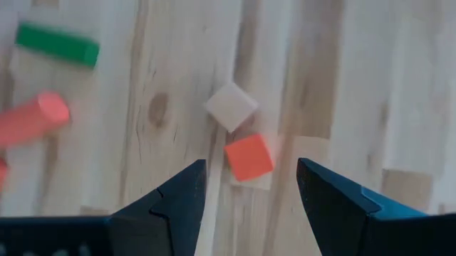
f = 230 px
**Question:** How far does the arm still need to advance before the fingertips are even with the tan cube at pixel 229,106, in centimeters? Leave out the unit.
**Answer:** 7.5

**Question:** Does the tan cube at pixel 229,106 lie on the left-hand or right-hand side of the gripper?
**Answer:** left

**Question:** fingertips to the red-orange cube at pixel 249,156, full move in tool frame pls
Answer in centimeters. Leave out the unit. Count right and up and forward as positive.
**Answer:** (0.1, -2.4, 5.8)

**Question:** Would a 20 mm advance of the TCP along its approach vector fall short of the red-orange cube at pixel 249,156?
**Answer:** yes

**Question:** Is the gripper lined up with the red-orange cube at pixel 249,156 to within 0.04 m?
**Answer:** yes

